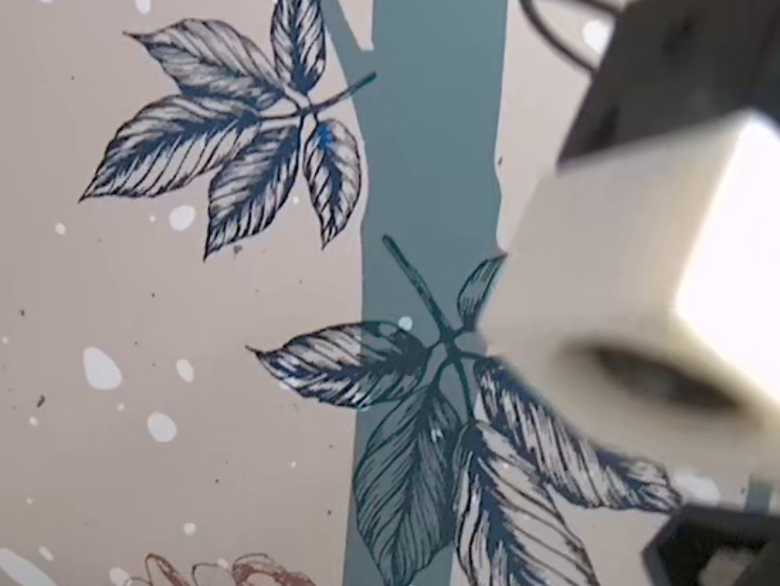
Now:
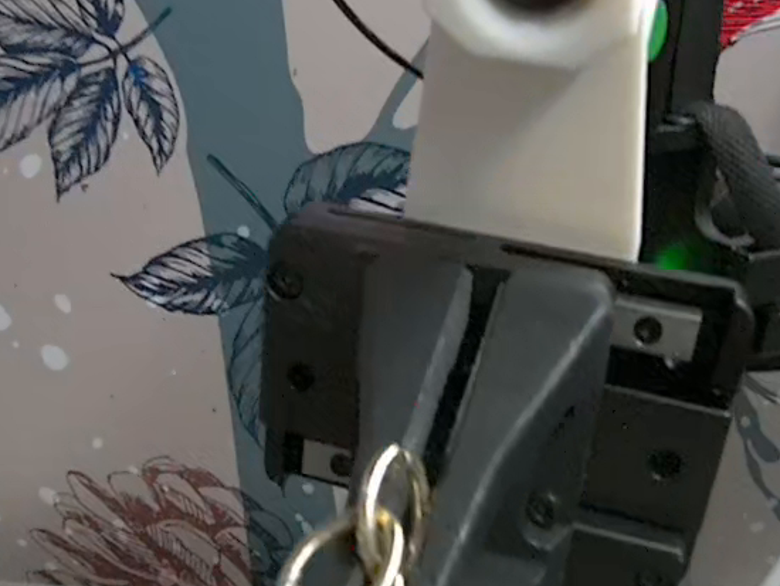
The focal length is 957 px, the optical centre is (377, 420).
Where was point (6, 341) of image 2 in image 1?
[110, 401]
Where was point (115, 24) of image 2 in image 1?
[311, 82]
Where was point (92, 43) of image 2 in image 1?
[281, 97]
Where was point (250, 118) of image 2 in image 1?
[438, 203]
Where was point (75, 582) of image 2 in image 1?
out of view
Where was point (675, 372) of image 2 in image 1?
moved
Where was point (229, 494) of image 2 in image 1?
out of view
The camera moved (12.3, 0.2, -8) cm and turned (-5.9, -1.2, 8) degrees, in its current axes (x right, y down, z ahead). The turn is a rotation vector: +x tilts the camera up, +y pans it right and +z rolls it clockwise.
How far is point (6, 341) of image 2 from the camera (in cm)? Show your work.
Same point in image 1: (110, 401)
Lens distortion: small
With the camera's turn undone = (110, 401) rotated by (5.9, 1.2, -8) degrees = (123, 339)
Parallax in x = 123 - 6 = 117 px
Pixels from centre = 123 - 377 = -254 px
Depth = (focal length × move right - pixels from centre × move ahead) / parallax = (957 × 12.3 - (-254) × (-8)) / 117 = (11771.1 - 2032) / 117 = 9739.1 / 117 = 83.2 cm
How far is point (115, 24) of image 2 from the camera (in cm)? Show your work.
Same point in image 1: (311, 82)
Lens distortion: small, but non-square pixels can throw off triangulation
Depth ≈ 67.7 cm
